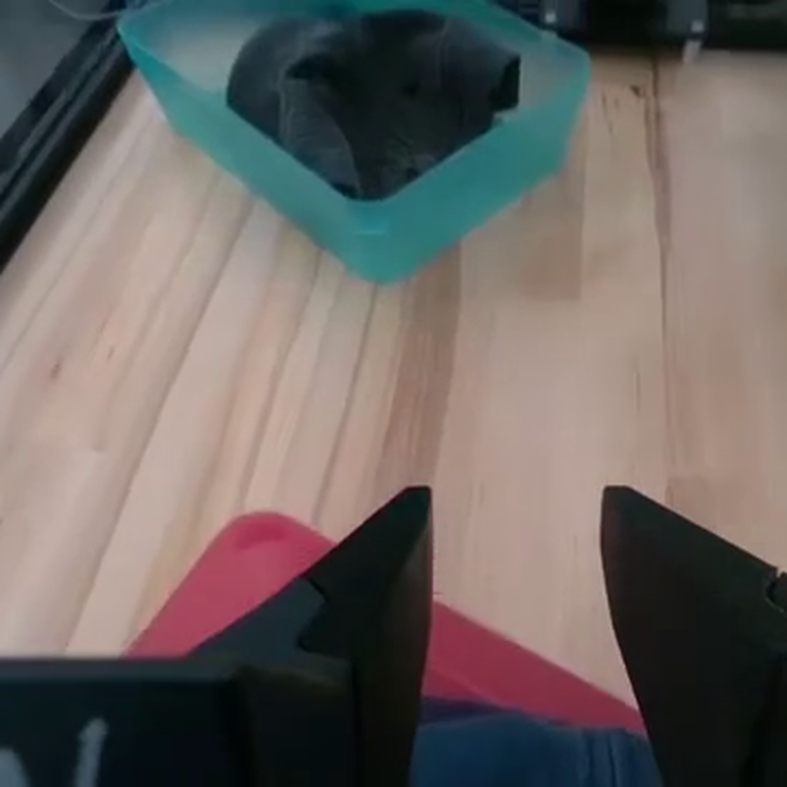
How far is the teal bin at (409, 228) beyond where the jaws currently end, along the gripper axis? Roughly is fine. Don't use digits. thirty-one centimetres
The teal bin at (409, 228) relative to the end effector axis, up/down, as seen from the wrist camera? Roughly is fine. Don't use digits. up one centimetre
How big is the sideways gap from the hand to the teal bin at (409, 228), and which way? Roughly is fine. Don't use digits. left four centimetres
